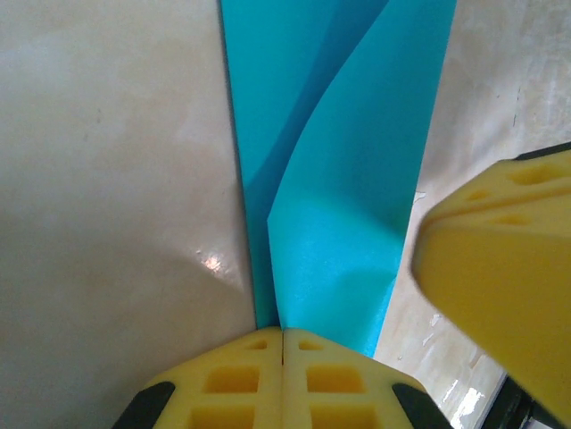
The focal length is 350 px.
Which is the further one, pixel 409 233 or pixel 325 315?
pixel 409 233

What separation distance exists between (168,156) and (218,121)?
0.013m

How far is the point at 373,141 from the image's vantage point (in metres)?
0.092

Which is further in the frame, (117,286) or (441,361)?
(441,361)

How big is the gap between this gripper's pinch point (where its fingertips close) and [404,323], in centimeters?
7.5

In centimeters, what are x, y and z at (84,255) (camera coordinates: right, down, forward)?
(-3.3, 0.6, 5.9)

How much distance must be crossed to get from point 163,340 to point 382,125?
2.92 inches

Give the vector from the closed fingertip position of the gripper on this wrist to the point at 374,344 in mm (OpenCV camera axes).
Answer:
(30, 8, 21)

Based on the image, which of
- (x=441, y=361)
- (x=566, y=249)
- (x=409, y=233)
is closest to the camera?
(x=566, y=249)

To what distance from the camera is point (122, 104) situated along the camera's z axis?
0.059 meters

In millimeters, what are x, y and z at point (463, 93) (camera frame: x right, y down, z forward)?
(77, -52, 145)

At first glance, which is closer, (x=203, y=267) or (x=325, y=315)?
(x=203, y=267)

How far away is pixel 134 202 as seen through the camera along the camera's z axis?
63 millimetres

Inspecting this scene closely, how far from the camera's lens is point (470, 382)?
9.07 inches

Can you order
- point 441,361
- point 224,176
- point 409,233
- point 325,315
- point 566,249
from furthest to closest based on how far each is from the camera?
point 441,361 > point 409,233 > point 325,315 > point 224,176 > point 566,249

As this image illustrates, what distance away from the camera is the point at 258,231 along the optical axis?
82mm

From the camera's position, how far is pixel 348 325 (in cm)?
10.3

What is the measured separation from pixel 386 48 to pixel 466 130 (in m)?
0.086

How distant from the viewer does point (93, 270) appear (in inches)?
2.37

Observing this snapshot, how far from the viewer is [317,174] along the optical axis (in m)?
0.086

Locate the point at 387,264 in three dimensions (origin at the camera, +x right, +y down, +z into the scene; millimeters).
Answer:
(33, 14, 106)

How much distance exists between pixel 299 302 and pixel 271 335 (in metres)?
0.011

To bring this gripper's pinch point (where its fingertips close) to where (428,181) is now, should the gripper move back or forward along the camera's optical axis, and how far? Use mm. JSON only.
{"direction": "forward", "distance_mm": 45}

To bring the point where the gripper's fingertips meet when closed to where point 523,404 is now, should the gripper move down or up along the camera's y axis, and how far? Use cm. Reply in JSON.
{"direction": "down", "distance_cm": 13.1}

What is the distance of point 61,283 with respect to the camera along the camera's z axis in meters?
0.057

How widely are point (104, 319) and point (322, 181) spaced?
5.6 centimetres

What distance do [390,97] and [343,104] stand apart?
0.050ft
